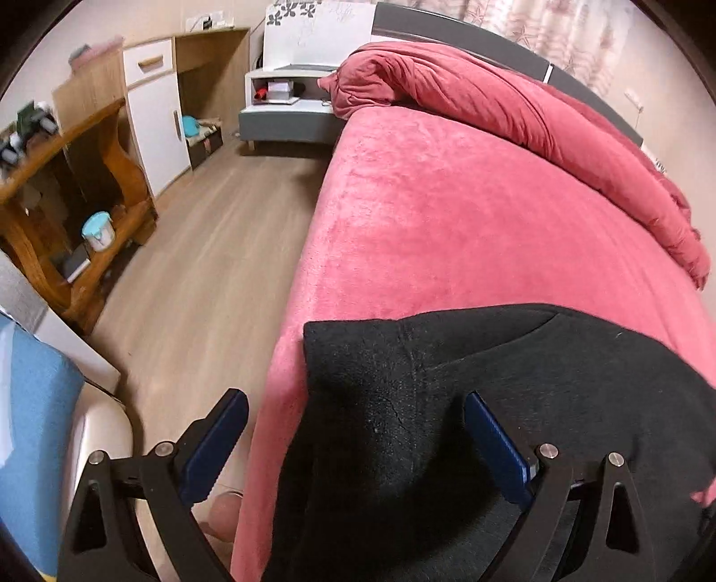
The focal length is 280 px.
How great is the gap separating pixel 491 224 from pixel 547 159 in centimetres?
43.2

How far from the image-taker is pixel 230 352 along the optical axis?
24.28 inches

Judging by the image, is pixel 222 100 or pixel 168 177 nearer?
pixel 168 177

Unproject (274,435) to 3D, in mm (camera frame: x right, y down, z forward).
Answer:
(-43, 67, 133)

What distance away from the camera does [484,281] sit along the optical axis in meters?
0.195

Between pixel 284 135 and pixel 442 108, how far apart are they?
856 mm

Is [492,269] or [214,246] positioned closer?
[492,269]

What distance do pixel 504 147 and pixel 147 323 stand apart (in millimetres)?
962

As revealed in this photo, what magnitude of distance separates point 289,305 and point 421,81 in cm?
52.9

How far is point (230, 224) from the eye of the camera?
86.2cm

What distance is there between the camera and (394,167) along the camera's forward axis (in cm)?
27.9

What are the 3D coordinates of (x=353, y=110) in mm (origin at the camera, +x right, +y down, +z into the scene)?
(-3, -420, 465)

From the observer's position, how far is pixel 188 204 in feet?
2.986

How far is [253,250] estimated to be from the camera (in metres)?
0.804

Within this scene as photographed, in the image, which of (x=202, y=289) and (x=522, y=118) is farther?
(x=202, y=289)

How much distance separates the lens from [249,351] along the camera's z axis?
24.57 inches

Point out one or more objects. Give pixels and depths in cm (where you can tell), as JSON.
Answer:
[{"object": "wooden desk", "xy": [66, 187]}, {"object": "grey nightstand", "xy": [286, 121], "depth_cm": 95.8}, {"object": "pink bed", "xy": [448, 223], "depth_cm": 22.9}, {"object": "rolled red duvet", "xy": [514, 117], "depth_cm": 38.4}, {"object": "white cabinet", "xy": [157, 112]}, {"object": "black fleece pants", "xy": [514, 393]}]

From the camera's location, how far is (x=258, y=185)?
3.299 feet
